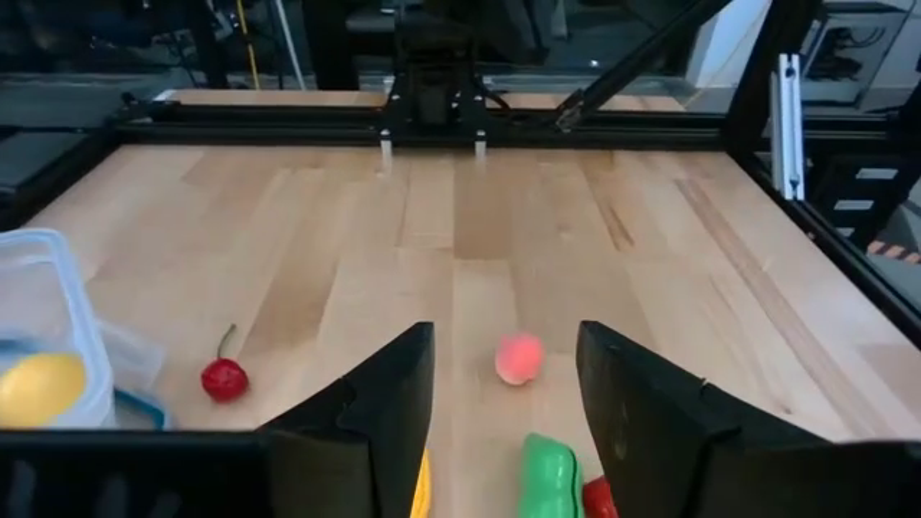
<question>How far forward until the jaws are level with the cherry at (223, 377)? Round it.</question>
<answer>14 cm</answer>
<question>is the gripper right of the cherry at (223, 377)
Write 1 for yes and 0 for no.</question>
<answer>1</answer>
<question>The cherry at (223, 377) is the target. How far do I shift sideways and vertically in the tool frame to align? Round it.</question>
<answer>15 cm left; 10 cm down</answer>
